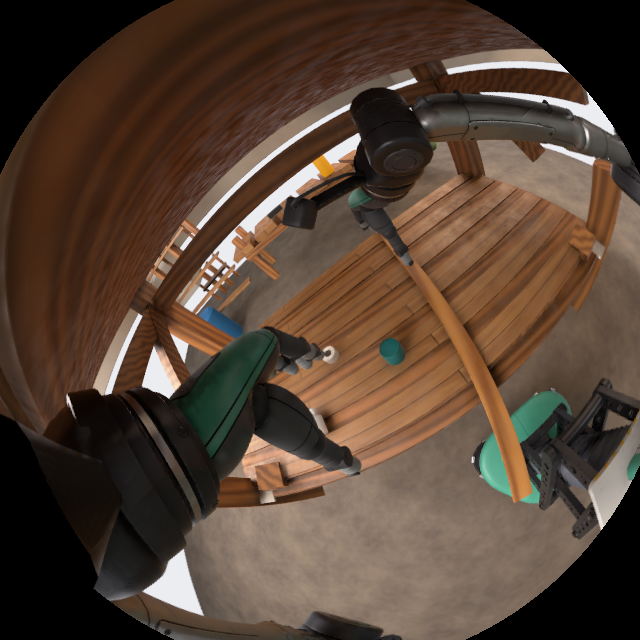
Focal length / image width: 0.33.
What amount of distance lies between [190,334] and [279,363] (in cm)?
91.5

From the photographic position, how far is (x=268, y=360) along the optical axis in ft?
0.367

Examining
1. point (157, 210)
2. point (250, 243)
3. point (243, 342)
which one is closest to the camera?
point (243, 342)

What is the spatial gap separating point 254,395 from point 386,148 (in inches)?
6.33

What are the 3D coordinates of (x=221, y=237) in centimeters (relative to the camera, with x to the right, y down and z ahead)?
(-36.9, -30.9, 69.4)

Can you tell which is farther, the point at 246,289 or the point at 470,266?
the point at 246,289

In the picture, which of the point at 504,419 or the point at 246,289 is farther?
the point at 246,289

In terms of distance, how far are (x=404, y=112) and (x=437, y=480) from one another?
142.2 centimetres

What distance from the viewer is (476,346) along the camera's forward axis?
44.2 centimetres

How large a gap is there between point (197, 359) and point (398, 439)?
13.540ft

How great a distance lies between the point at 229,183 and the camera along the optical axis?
2452 mm

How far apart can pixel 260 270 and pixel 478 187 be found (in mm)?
3660

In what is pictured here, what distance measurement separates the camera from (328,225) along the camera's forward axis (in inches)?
123.12

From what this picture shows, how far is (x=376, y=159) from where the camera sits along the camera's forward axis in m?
0.112

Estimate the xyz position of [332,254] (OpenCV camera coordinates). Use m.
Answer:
(0.159, -0.831, 2.599)

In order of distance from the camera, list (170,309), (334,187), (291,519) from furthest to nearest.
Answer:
(291,519) > (170,309) > (334,187)

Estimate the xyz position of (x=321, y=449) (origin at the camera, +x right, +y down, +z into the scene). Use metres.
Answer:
(0.001, 0.075, 0.107)

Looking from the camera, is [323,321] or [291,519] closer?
[323,321]

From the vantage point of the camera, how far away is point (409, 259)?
0.283 m

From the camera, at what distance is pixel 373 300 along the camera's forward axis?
0.736 metres

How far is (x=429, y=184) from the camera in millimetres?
2198

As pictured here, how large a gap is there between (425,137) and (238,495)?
36.53 inches

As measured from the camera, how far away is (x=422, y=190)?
2217mm
